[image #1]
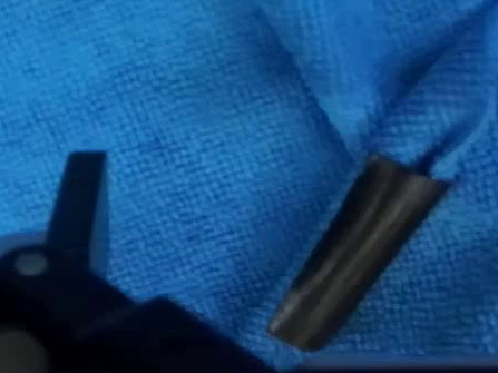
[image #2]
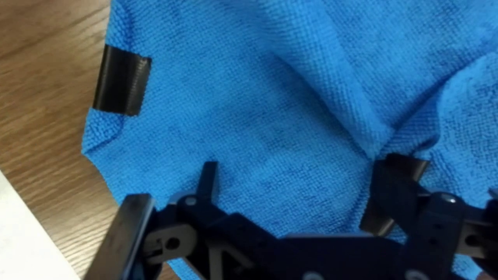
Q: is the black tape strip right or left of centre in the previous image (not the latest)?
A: Right
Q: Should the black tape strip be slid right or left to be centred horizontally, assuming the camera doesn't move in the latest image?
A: Right
